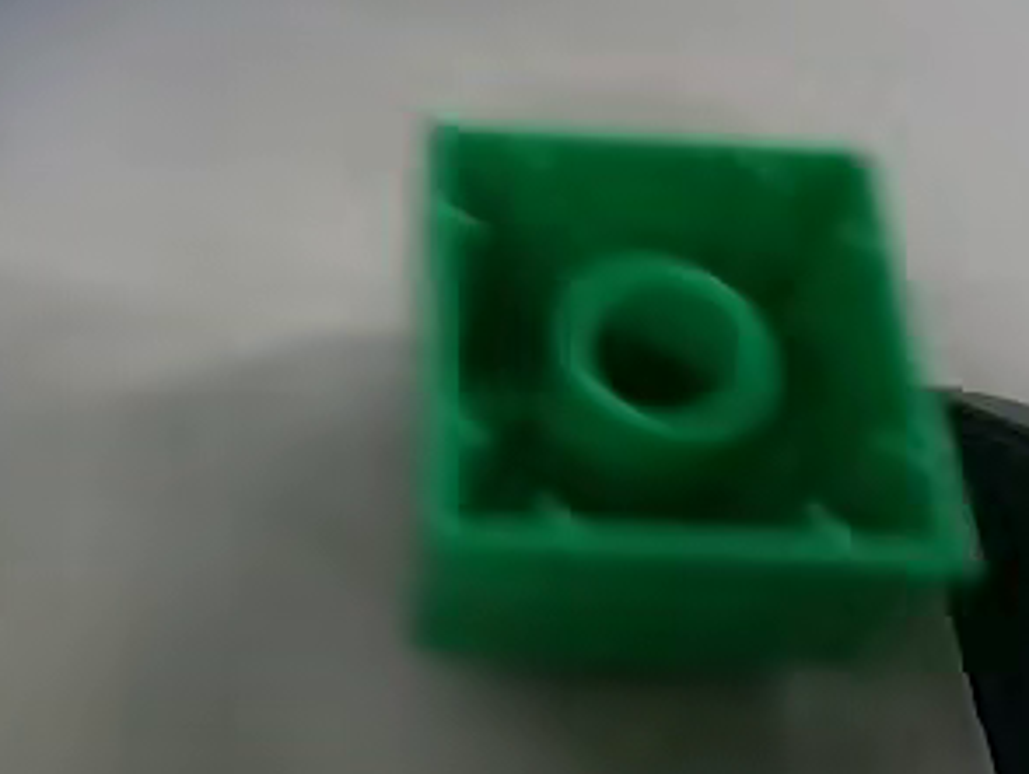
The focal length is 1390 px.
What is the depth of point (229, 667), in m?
0.10
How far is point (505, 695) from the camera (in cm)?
9.9
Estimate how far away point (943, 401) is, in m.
0.10
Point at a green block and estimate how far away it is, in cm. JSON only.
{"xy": [691, 460], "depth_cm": 8.8}
